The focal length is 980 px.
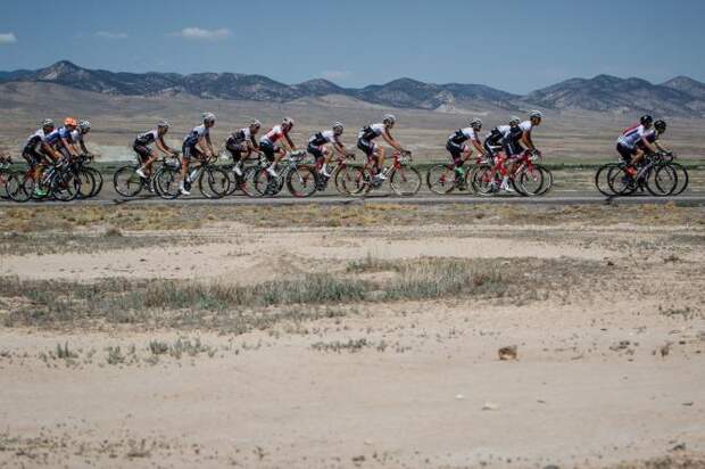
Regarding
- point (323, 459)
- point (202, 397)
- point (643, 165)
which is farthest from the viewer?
point (643, 165)

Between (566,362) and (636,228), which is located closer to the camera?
(566,362)

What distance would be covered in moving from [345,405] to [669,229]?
12.0 m

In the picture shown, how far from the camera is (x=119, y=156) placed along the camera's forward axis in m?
59.7

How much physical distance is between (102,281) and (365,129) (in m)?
11.7

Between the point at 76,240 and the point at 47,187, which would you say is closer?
the point at 76,240

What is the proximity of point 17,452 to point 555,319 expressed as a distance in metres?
5.62

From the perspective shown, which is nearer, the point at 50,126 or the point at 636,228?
the point at 636,228

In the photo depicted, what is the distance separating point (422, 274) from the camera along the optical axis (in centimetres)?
1259

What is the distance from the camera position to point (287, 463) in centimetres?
604

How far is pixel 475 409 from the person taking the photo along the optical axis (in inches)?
275

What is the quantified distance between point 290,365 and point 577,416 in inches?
100

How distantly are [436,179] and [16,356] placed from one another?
60.3 ft

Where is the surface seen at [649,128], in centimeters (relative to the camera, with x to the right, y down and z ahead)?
(685, -245, 2266)

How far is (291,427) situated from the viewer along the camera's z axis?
670 cm

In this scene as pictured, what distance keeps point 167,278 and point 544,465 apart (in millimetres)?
8100

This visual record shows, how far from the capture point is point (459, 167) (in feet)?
81.8

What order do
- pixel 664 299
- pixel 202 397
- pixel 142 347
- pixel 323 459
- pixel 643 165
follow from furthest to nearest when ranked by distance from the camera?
pixel 643 165
pixel 664 299
pixel 142 347
pixel 202 397
pixel 323 459

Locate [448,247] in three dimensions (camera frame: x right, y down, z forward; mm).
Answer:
(1521, 207, 15578)

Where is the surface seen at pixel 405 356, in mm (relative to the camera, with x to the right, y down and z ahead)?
(460, 1065, 8570)

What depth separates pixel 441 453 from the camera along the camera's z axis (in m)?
6.14

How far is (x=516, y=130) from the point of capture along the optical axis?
76.3 feet

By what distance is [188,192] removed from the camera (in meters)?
25.0
